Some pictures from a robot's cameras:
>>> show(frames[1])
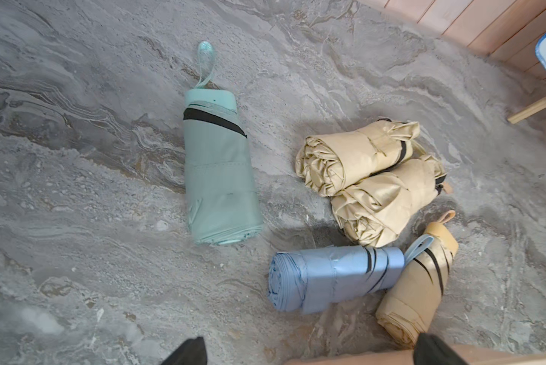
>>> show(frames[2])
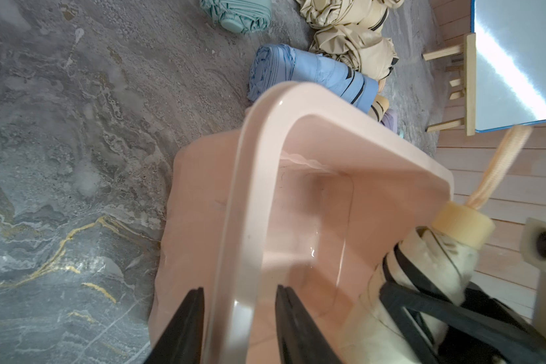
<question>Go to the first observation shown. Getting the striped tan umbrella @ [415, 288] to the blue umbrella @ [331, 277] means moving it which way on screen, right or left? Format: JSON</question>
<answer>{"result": "left"}</answer>
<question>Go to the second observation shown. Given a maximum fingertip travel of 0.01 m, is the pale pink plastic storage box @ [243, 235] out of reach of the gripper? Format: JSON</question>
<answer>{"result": true}</answer>
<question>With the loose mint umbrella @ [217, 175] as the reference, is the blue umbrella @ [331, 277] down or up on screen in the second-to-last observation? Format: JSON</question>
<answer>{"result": "down"}</answer>
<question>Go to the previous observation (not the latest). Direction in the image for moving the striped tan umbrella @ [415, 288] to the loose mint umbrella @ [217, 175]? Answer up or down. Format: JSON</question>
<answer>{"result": "up"}</answer>
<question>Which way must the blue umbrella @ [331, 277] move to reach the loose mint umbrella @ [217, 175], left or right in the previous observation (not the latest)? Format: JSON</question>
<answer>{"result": "left"}</answer>
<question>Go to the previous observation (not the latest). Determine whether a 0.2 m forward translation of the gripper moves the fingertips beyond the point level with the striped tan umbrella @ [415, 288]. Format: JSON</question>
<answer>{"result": true}</answer>
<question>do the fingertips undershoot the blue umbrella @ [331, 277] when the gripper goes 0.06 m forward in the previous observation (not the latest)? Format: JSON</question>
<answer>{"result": true}</answer>
